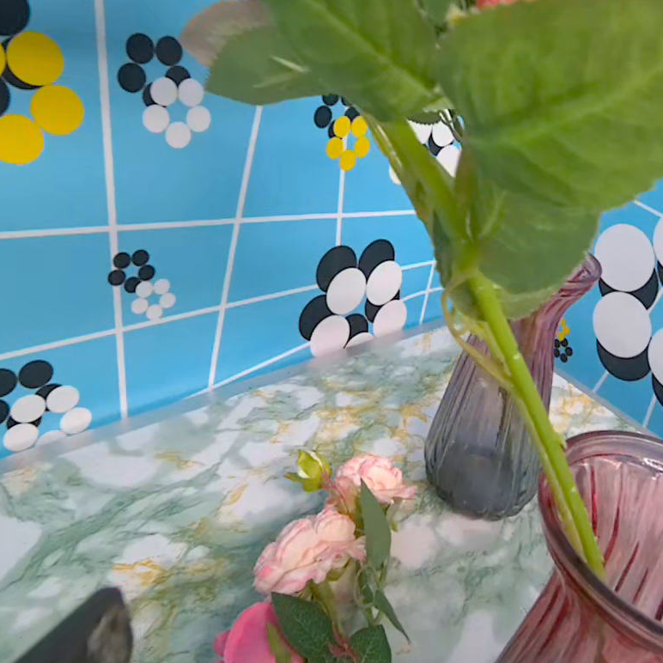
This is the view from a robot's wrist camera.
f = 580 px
Viewing this image upside down (turned, not mirrored), which side of the stem near (571, 509) is the pink rose near (370, 470) on, right or left?
Right
Would a person facing the camera need to reach to their left to get the stem near (571, 509)?
Yes
Which side border of the image, left or right, has more space between it and the purple vase near (479, 441)?
Left
If the purple vase near (479, 441) and the pink flower near (319, 542) swapped places, which one would move rightward in the picture, the purple vase near (479, 441) or the pink flower near (319, 542)?
The pink flower
